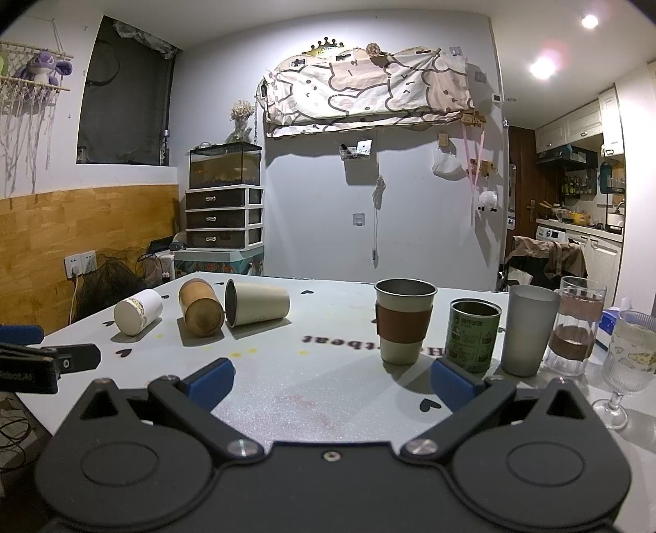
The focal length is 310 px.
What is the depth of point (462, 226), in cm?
123.5
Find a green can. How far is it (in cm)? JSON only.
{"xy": [474, 335], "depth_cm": 35.2}
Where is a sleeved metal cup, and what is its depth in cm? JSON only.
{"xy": [405, 326], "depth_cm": 37.2}
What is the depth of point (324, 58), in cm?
115.4
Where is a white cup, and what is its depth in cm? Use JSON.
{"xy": [137, 312], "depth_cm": 43.1}
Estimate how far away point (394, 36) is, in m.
1.057
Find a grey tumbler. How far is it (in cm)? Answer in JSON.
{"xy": [529, 330], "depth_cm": 32.2}
